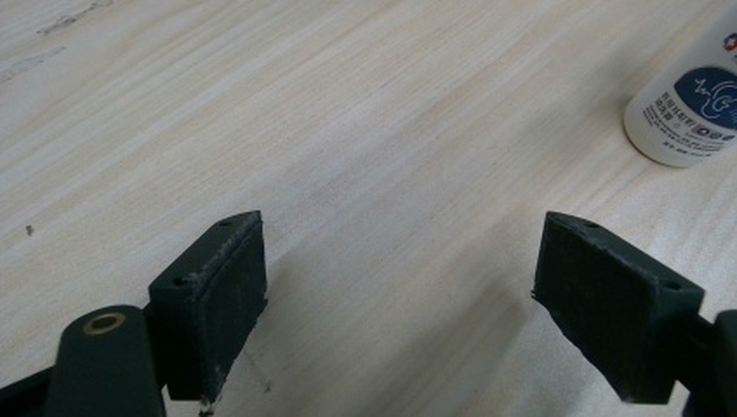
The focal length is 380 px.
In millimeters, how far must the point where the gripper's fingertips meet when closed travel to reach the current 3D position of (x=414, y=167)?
25

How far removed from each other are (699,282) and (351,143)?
0.115 meters

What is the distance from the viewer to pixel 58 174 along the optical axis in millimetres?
122

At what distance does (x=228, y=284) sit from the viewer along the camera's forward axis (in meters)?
0.073

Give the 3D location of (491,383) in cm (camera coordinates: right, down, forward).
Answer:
(3.3, 4.7, 10.2)

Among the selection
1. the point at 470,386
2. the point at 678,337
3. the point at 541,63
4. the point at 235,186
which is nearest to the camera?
the point at 678,337

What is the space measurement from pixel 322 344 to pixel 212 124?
3.26 inches

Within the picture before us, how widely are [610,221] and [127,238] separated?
5.96 inches

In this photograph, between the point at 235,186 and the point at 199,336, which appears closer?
the point at 199,336

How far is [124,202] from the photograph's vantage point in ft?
0.391

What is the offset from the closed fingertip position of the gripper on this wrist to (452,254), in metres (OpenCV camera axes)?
(0.016, 0.006, 0.001)

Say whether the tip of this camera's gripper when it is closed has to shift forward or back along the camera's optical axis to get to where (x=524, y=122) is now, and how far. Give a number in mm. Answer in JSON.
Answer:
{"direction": "forward", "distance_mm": 19}

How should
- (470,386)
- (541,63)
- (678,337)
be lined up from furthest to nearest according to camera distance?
(541,63) → (470,386) → (678,337)

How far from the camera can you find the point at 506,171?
0.411 feet

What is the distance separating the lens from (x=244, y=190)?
0.122m

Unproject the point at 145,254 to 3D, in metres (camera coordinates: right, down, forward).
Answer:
(-0.068, 0.014, 0.113)

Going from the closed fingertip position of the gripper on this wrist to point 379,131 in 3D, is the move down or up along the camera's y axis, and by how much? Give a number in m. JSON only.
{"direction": "up", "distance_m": 0.034}

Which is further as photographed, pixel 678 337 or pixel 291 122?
pixel 291 122

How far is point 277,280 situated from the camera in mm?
111

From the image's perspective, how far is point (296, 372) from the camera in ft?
0.336

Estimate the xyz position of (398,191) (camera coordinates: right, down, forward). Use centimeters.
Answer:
(1.0, -0.5, 12.2)

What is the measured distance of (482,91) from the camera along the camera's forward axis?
137 millimetres

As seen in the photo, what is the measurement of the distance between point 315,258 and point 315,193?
0.069 ft

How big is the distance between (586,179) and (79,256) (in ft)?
0.531

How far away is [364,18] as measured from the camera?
0.149m

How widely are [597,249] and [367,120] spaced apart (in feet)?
0.273
